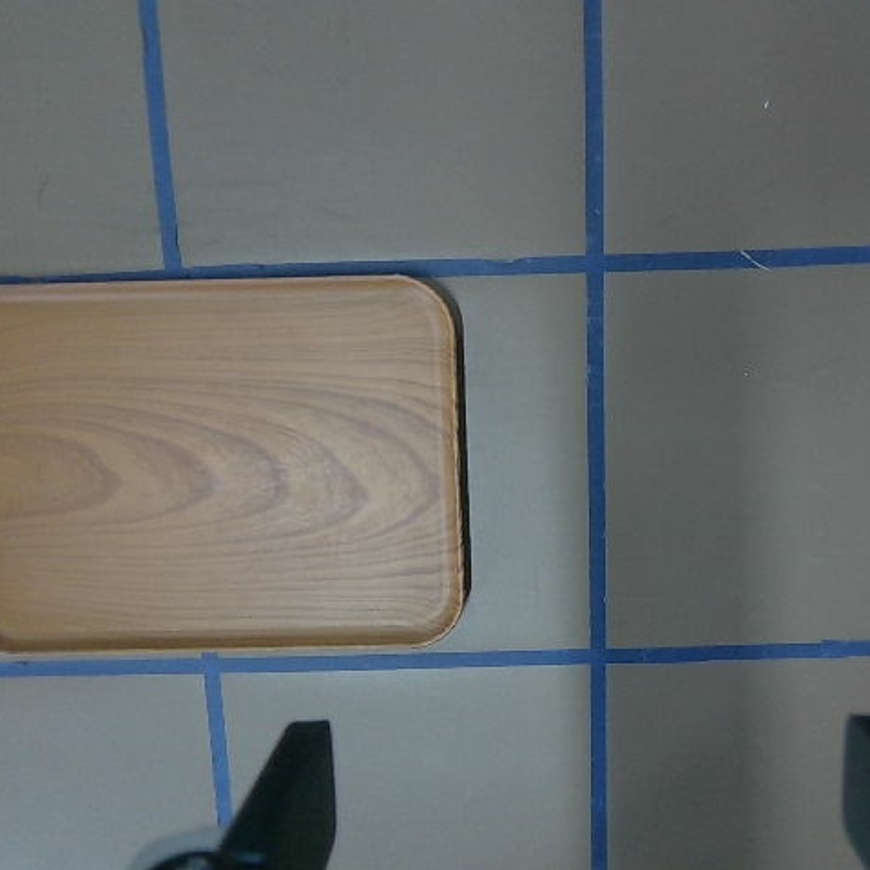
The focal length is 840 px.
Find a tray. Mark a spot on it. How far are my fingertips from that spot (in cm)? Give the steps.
Where the fingertips would meet: pixel (582, 738), depth: about 16.0 cm
Tray: pixel (183, 463), depth: about 50.2 cm
Forward = object depth - fingertip depth = 50.2 - 16.0 = 34.2 cm
Right of the fingertips: about -21.4 cm
Down from the fingertips: about -4.1 cm
Distance = sqrt(forward^2 + right^2 + down^2) = sqrt(34.2^2 + (-21.4)^2 + (-4.1)^2) = 40.6 cm
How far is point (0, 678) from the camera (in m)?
0.528
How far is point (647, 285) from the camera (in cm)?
48.3
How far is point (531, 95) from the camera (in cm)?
46.5
